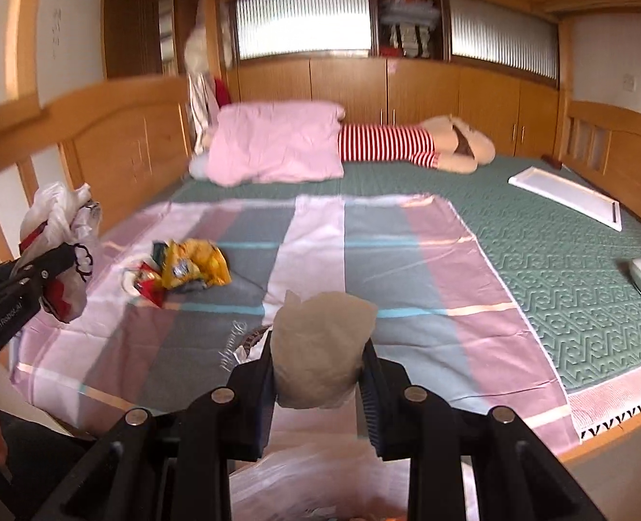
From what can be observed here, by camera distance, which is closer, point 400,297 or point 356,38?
point 400,297

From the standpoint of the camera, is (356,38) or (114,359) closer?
(114,359)

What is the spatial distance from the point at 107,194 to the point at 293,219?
22.21 inches

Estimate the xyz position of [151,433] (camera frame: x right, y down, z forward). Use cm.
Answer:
(-4.4, 4.5, 5.8)

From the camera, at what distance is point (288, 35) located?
4.036ft

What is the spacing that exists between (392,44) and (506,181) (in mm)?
981

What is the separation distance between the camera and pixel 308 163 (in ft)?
3.178

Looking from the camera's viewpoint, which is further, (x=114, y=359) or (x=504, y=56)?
(x=504, y=56)

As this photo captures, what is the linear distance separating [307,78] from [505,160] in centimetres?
107.8

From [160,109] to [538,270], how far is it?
1.250m

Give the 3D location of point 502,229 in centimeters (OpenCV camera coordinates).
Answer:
(45.1, -7.8, 63.6)

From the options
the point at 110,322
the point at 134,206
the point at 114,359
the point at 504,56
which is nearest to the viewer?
the point at 114,359

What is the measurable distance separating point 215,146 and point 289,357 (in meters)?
1.055

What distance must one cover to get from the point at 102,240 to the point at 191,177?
53.5 centimetres

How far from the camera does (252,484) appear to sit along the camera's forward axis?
18.9cm

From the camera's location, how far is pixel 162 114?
35.19 inches

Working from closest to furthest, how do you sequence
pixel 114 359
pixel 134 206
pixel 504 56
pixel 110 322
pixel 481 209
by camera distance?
pixel 114 359
pixel 110 322
pixel 481 209
pixel 134 206
pixel 504 56

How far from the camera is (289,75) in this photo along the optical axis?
4.258 ft

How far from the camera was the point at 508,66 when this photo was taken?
1.118 metres

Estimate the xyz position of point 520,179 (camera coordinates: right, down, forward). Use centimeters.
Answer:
(78.5, -32.0, 94.2)

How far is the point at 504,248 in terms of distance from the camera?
1.854 feet

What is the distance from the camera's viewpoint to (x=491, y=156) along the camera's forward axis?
1.079m

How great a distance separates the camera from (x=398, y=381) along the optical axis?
84mm
